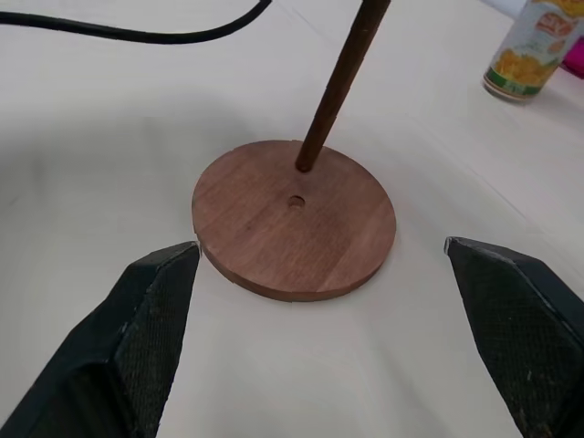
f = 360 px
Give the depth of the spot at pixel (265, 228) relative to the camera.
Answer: Maybe 0.229 m.
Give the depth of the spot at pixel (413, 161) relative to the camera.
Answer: Maybe 0.313 m.
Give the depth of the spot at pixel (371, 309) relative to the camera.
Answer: Maybe 0.211 m.
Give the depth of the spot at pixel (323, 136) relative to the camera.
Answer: Maybe 0.221 m.
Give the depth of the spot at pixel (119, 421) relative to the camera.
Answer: Maybe 0.061 m.
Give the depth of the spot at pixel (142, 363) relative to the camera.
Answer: Maybe 0.065 m.
